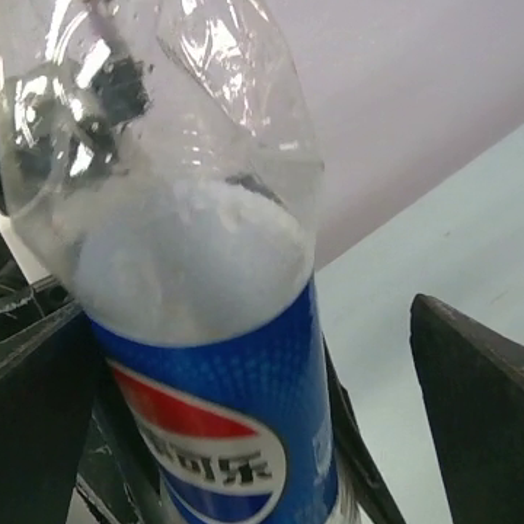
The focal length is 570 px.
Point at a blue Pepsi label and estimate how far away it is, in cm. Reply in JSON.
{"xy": [233, 421], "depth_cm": 11.2}
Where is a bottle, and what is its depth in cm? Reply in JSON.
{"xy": [162, 165], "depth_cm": 9.3}
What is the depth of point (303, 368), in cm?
11.3
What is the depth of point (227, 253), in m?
0.094
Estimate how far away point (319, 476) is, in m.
0.133
